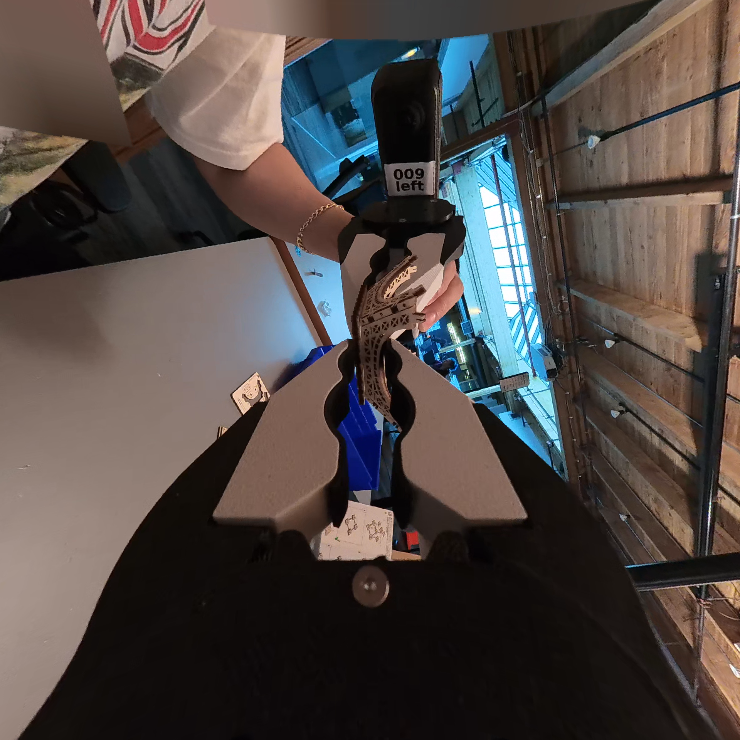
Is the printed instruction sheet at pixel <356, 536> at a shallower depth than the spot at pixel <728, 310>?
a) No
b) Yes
b
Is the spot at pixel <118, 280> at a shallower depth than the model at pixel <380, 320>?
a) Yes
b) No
b
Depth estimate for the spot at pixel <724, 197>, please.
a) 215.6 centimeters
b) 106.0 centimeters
a
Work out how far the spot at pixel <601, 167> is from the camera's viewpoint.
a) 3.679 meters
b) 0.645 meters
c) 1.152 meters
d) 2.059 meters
a
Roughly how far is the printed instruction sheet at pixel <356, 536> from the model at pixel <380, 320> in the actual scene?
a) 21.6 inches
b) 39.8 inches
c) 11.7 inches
a
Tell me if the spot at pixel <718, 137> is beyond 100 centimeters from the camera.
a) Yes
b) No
a
